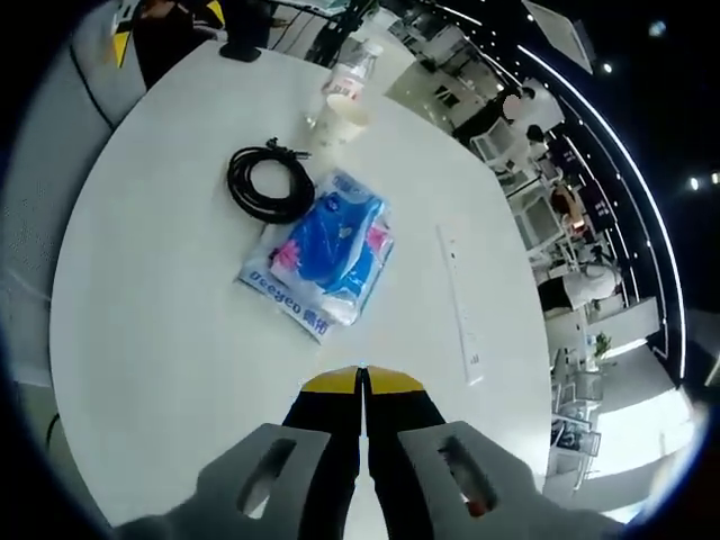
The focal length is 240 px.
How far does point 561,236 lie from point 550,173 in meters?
1.527

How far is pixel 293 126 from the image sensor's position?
0.320m

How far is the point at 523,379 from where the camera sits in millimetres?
451

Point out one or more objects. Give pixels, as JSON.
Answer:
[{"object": "cable coil", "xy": [270, 185]}]

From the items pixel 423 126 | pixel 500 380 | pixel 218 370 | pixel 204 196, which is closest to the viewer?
pixel 218 370

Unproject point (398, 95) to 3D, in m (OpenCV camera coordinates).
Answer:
(0.505, -2.450, 2.758)

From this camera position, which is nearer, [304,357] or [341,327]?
[304,357]

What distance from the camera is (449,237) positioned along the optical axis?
443mm

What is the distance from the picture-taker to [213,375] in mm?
159

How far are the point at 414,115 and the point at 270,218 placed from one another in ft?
2.056

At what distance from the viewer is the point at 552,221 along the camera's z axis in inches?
62.02

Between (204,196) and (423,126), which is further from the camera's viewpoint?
(423,126)

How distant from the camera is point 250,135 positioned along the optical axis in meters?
0.269

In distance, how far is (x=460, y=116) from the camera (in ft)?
11.145

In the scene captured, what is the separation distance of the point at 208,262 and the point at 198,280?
0.021 metres

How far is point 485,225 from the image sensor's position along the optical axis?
22.84 inches

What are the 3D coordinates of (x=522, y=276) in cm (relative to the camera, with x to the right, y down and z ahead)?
(51.0, 3.5, 64.2)

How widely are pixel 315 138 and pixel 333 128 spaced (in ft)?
0.124
